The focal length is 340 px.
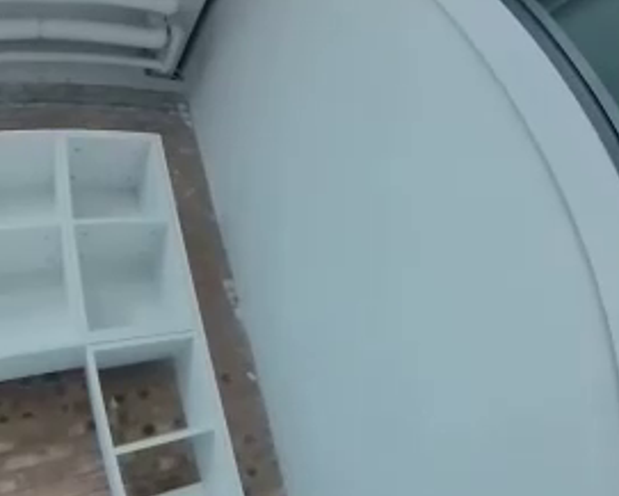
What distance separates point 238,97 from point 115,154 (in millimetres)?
516

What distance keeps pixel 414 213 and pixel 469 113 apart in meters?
0.226

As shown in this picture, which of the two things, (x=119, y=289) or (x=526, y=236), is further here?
(x=119, y=289)

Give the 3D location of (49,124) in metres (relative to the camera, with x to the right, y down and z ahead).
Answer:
(-0.979, -0.571, 1.206)

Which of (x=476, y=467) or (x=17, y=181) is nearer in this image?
(x=476, y=467)

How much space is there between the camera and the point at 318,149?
1005 millimetres

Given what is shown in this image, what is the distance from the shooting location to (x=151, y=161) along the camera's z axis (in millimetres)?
1067

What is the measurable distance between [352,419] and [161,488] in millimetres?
627

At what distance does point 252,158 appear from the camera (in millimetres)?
1250

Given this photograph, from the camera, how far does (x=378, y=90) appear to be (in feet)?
2.815

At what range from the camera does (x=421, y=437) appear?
2.259 feet

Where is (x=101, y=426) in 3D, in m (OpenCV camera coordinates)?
(-0.453, 0.361, 0.591)

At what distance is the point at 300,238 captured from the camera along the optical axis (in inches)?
41.24

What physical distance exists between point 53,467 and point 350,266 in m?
0.992

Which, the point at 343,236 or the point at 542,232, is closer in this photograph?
the point at 542,232

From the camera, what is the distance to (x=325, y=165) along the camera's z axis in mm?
980

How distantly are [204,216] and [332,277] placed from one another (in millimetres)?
702

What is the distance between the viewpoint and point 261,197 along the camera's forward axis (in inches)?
47.53

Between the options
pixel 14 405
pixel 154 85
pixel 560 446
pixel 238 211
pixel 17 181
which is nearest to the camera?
pixel 560 446

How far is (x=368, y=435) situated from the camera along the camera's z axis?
0.795 metres

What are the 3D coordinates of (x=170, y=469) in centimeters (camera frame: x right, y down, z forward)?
(-42.1, 65.6, 84.0)

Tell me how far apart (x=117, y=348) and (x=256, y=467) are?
0.678 m

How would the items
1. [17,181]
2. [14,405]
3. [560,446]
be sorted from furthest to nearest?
[17,181] > [14,405] > [560,446]
